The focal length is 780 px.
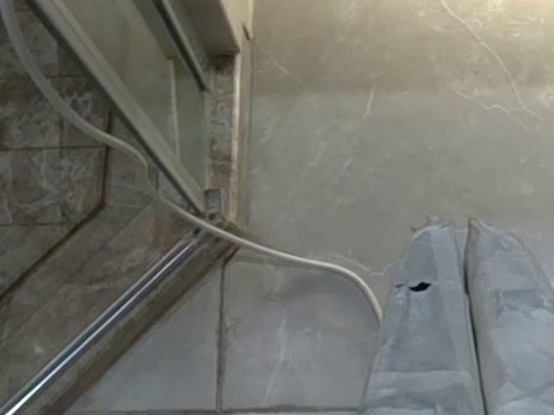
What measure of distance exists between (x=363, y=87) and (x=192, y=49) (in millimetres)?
165

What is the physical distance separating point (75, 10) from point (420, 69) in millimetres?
389

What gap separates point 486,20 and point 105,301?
17.48 inches

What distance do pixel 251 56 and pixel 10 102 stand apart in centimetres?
23.0

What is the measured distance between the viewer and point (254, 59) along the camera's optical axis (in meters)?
0.781

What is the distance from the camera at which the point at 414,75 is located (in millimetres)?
754

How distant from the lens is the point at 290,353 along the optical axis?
2.236ft

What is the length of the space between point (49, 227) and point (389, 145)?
1.036ft

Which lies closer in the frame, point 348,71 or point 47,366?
point 47,366

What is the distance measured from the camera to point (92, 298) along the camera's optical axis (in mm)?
697

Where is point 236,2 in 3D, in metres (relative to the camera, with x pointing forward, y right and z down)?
(0.737, -0.033, -0.183)

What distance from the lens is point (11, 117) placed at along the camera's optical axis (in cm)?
78.3

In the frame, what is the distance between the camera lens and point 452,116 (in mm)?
735

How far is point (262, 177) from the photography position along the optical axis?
2.429 ft

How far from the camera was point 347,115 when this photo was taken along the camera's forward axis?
750 mm

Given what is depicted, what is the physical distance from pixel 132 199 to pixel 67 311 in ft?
0.376

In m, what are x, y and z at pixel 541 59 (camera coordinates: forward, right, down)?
(0.742, 0.255, -0.144)

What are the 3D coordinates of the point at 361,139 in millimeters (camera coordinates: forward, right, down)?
(740, 81, -64)

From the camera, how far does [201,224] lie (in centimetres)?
66.3
